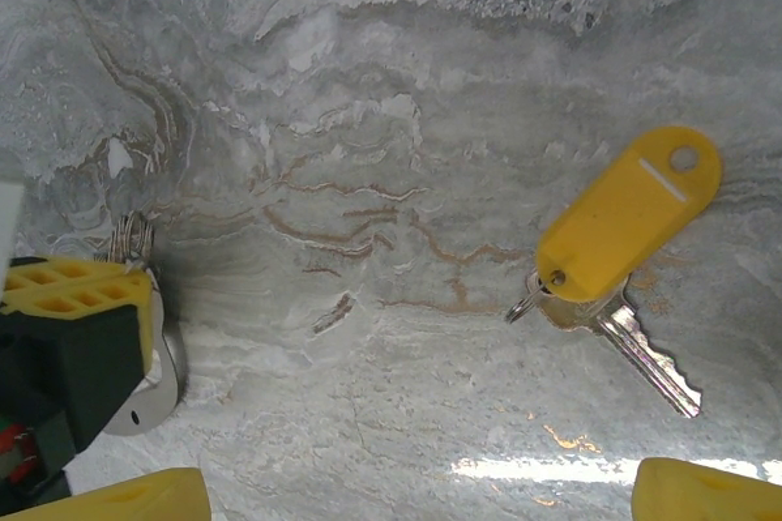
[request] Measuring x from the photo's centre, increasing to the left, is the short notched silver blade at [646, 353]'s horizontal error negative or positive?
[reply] Negative
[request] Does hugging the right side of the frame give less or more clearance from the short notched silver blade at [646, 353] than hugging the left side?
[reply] Less
